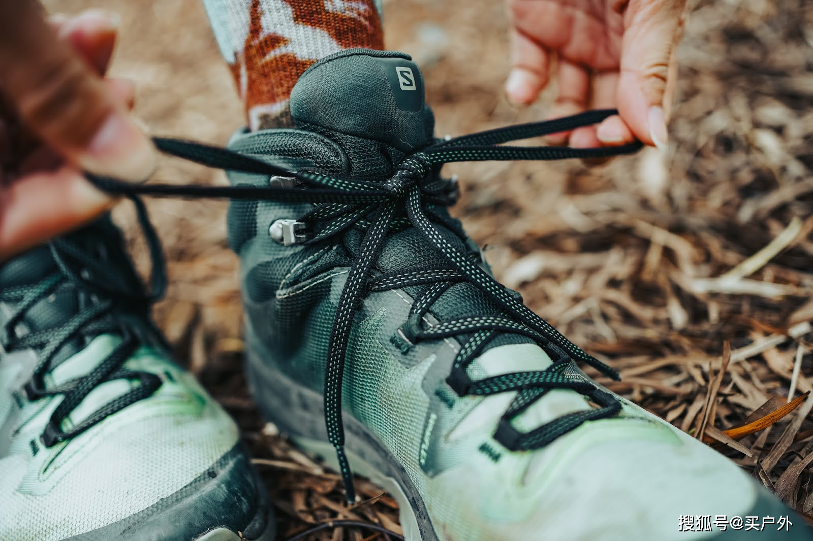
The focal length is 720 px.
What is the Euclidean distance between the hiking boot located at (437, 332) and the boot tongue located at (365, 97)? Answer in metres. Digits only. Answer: 0.114
